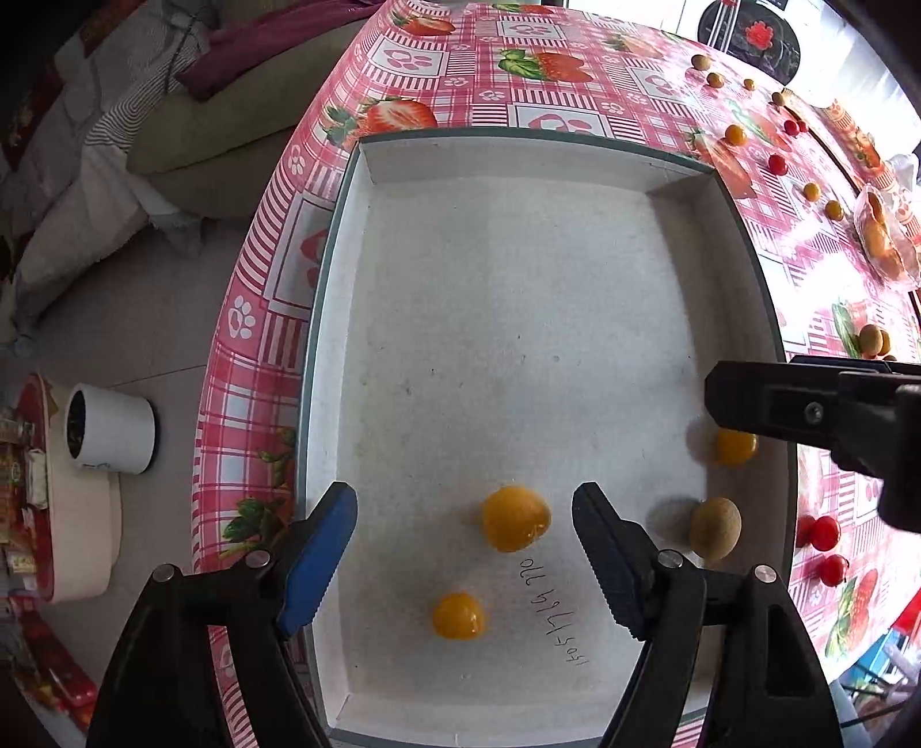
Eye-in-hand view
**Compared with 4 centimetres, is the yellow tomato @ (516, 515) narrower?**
Yes

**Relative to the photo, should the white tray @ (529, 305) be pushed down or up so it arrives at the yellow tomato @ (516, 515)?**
Down

